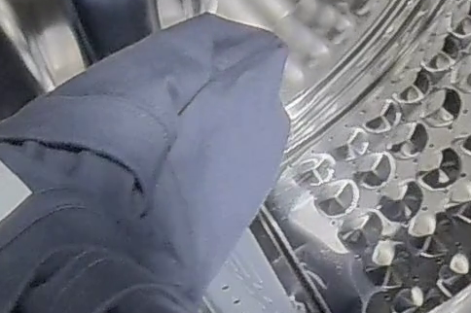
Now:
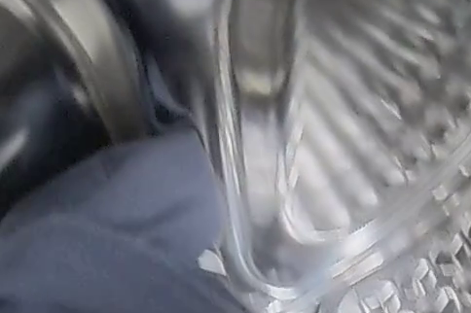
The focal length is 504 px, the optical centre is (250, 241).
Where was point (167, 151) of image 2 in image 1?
moved
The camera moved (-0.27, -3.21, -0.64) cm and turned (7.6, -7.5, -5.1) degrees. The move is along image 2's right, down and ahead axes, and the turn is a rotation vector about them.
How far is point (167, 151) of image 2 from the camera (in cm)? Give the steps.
Match in image 1: it moved, so can't triangulate
Depth by eye ≈ 21.4 cm
